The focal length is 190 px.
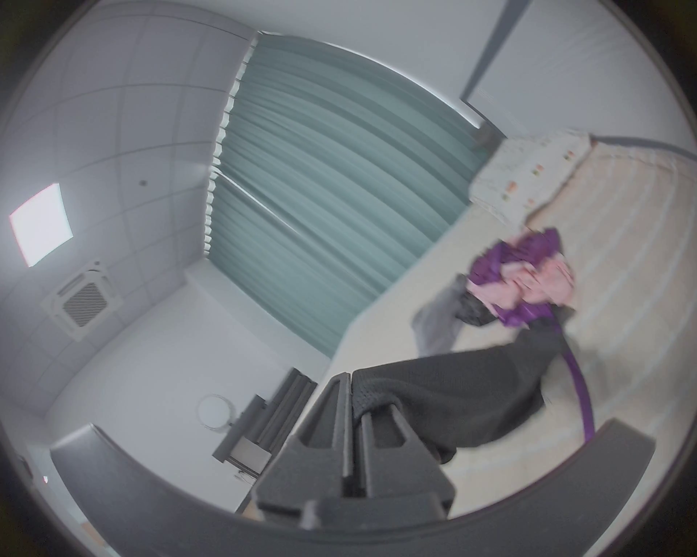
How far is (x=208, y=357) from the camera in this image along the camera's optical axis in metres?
2.278

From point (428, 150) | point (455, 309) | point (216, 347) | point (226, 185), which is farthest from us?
point (216, 347)

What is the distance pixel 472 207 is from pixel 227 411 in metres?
3.471

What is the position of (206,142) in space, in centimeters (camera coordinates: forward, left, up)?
(153.2, 162.2, 156.5)

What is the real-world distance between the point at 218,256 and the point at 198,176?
1.350m

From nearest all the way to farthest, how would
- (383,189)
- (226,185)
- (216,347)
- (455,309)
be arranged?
(455,309)
(383,189)
(226,185)
(216,347)

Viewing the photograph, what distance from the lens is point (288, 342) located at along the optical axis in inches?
110.97

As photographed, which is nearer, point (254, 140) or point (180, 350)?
point (254, 140)

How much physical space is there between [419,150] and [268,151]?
1.412 metres

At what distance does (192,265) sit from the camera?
2.640 meters

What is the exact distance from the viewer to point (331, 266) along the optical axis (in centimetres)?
203.1

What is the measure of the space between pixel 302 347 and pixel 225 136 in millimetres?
3099

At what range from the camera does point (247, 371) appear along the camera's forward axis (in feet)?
8.036

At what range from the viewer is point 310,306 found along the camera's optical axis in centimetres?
248.4

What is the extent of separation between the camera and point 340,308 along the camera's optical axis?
7.604 feet

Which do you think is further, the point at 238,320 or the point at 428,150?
the point at 238,320

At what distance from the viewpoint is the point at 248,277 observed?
8.733 ft

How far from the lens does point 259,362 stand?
261.0cm

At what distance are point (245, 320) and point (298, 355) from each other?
997mm

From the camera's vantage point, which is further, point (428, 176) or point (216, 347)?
point (216, 347)

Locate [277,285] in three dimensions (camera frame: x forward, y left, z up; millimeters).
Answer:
(2510, 981, -92)

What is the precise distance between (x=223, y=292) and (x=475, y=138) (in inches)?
143.08

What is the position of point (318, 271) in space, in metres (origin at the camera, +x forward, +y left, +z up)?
(2.130, 0.336, 0.086)
